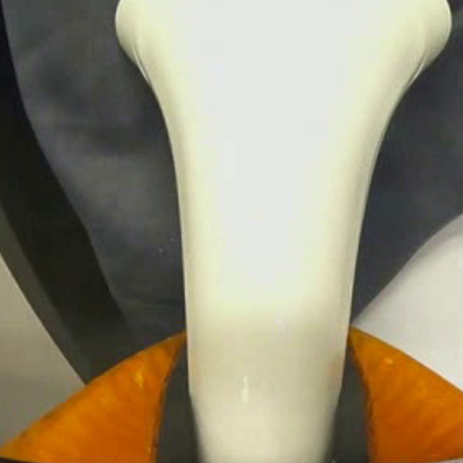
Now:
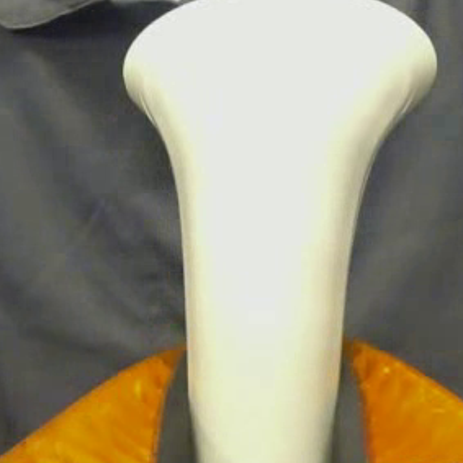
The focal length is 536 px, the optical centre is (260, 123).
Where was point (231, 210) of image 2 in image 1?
moved
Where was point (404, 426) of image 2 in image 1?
on the gripper
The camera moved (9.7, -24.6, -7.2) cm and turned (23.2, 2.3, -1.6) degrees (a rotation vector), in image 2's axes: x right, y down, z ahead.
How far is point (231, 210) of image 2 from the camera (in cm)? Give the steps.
Match in image 1: it moved, so can't triangulate
Estimated depth ≈ 12.0 cm
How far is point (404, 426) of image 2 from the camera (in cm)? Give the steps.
Match in image 1: it moves with the camera, so can't triangulate
Estimated depth ≈ 8.7 cm
